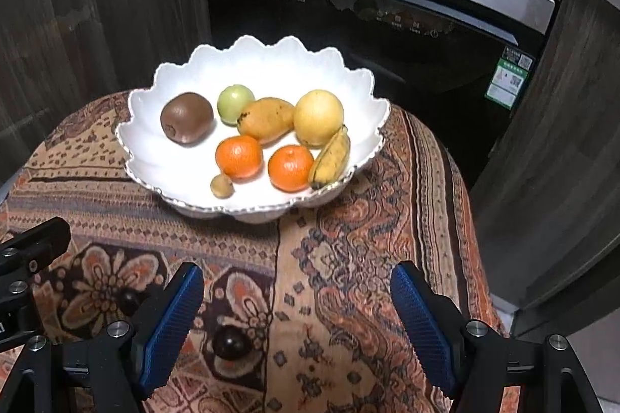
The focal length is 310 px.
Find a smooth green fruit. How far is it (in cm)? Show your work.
Position in the image: (234, 97)
Opposite edges: (221, 117), (245, 86)
Span in the image = sqrt((245 - 221)^2 + (117 - 86)^2) = 39 px
Actual span ≈ 4.6 cm
Distance = focal length * actual span / span in the image = 310 * 4.6 / 39 = 36.6 cm
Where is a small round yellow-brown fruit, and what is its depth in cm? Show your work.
Position in the image: (318, 111)
Opposite edges: (297, 137), (335, 96)
Span in the image = sqrt((335 - 297)^2 + (137 - 96)^2) = 56 px
Actual span ≈ 6.1 cm
Distance = focal length * actual span / span in the image = 310 * 6.1 / 56 = 33.8 cm
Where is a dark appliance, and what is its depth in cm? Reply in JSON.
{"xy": [449, 36], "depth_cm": 35.2}
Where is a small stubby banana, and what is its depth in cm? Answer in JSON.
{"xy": [329, 165], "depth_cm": 26.9}
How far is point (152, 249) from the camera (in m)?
0.270
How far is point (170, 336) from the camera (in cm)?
8.0
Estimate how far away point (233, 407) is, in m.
0.181
